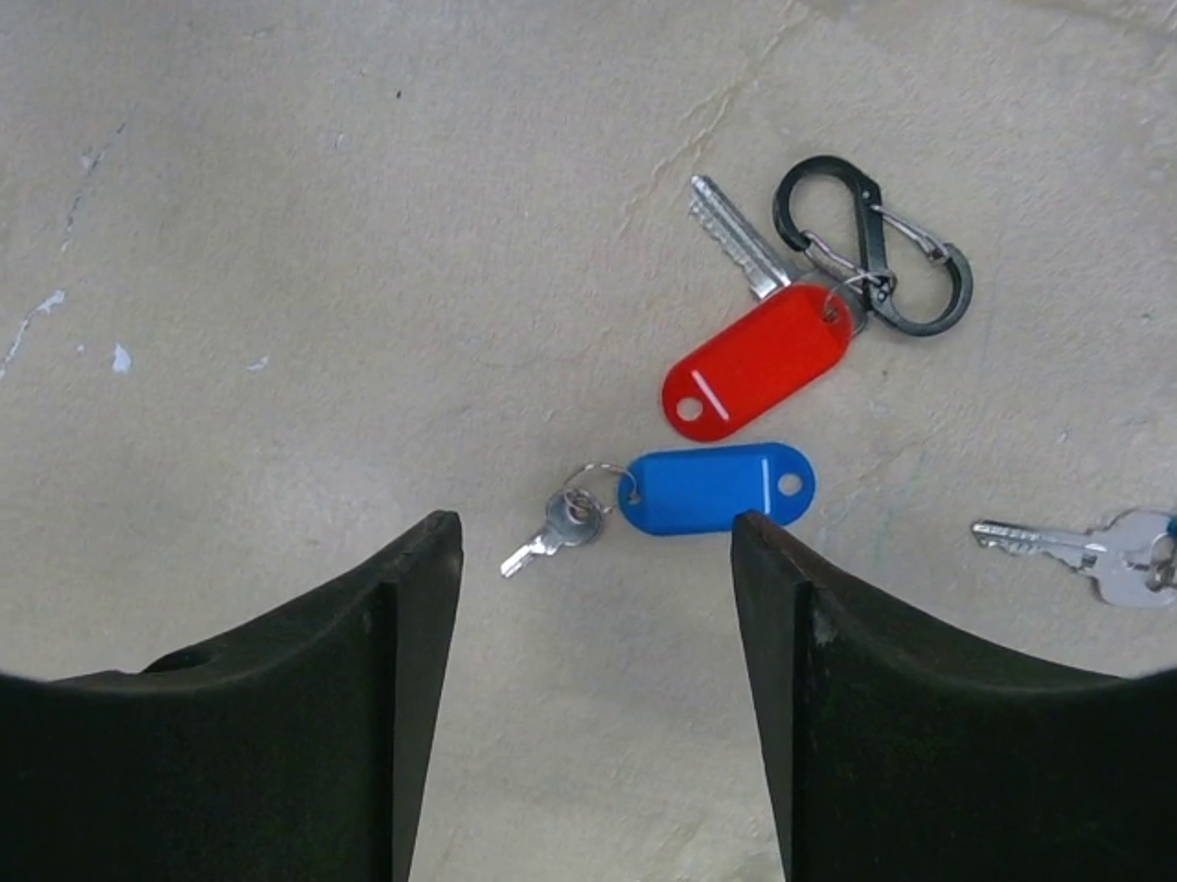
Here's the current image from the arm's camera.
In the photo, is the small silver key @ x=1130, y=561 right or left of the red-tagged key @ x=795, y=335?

right

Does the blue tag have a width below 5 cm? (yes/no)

yes

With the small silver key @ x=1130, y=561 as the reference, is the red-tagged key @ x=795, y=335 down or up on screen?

up

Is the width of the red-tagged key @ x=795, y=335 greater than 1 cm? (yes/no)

yes

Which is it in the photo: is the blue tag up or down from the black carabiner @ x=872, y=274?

down

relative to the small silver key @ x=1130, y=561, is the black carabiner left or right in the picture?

left

